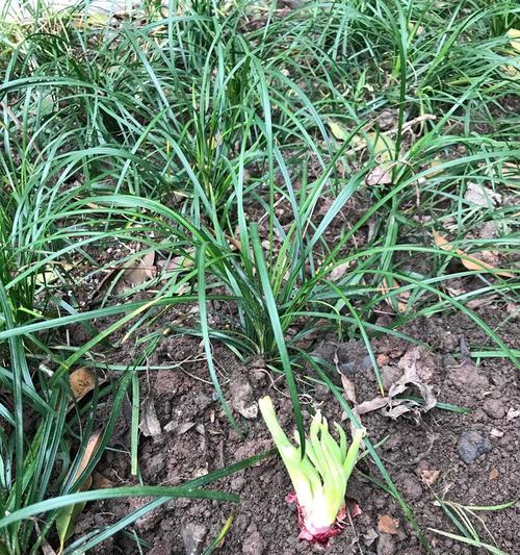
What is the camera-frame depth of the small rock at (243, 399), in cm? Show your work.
Edges: (235, 376), (248, 419)
Physical size parallel to the image plane ≈ 2.9 cm
Size in pixels = √((248 − 235)² + (419 − 376)²) = 45 px
Focal length ≈ 600 px
Distance from the camera = focal length × physical size ÷ size in pixels = 600 × 2.9 ÷ 45 = 38.7 cm
